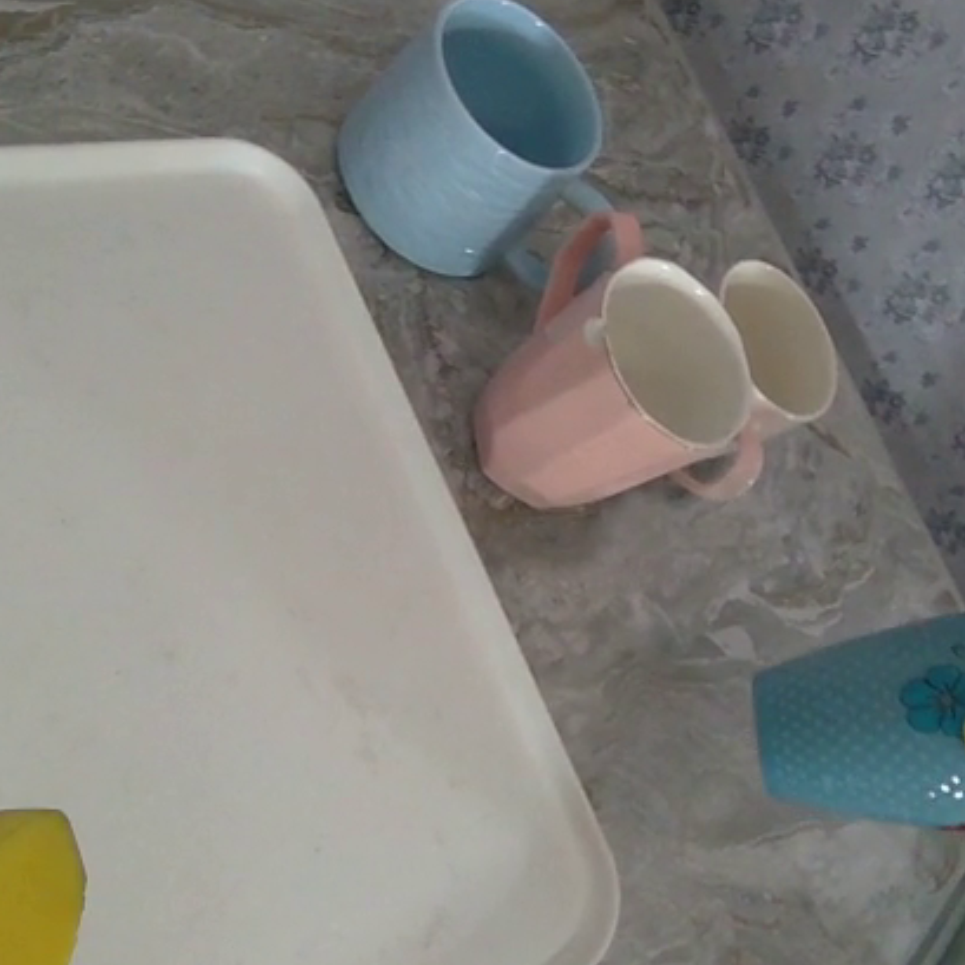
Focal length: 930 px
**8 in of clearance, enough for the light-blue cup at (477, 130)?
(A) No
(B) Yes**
B

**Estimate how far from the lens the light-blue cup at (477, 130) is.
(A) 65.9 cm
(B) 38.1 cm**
B

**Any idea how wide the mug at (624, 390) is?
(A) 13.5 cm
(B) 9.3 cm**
B

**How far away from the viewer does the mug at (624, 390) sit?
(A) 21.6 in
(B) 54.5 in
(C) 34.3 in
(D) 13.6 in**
D

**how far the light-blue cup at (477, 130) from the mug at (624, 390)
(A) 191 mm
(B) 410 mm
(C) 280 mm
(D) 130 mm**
D

